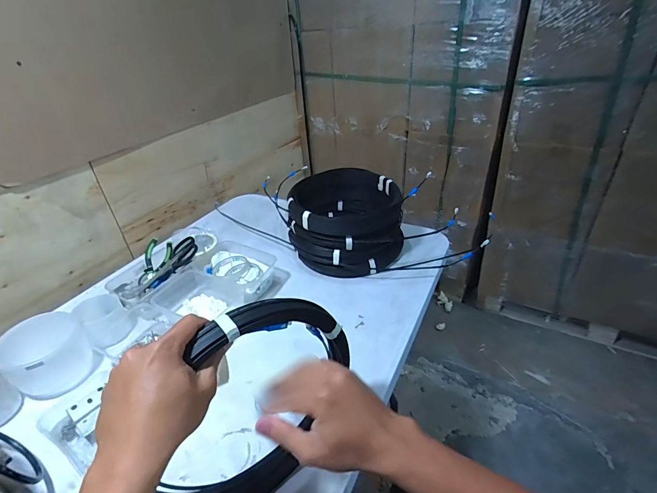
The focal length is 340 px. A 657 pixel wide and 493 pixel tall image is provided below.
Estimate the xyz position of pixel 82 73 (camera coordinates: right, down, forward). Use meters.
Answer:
(-0.598, -0.422, 0.835)

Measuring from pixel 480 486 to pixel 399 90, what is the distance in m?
1.306

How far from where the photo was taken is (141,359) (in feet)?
0.963

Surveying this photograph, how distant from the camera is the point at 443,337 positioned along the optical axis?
5.068 ft

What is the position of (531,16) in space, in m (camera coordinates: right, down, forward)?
(0.601, -0.680, 1.014)

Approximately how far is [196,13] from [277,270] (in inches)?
32.78

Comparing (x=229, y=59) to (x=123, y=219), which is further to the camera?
(x=229, y=59)

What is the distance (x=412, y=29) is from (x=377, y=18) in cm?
14.1

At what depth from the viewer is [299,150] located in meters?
1.697

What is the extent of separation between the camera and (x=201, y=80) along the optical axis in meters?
1.125

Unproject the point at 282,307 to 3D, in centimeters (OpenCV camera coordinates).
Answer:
(-5.2, 6.9, 38.7)

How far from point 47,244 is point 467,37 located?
1.373 metres

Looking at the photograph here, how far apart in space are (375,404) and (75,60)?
39.53 inches

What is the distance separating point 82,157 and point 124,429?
85.4 centimetres

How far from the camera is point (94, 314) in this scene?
68.4 cm

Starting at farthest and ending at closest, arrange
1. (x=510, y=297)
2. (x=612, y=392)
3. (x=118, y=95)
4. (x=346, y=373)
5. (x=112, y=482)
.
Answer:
(x=510, y=297) → (x=612, y=392) → (x=118, y=95) → (x=346, y=373) → (x=112, y=482)

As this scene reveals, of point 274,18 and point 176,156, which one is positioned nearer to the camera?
point 176,156

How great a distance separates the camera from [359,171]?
3.103ft

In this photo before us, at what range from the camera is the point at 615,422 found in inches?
45.93

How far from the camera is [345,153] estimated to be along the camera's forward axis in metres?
1.605

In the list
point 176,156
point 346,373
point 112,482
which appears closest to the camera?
point 112,482

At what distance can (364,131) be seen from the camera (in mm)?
1494

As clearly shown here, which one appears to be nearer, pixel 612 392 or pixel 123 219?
pixel 123 219
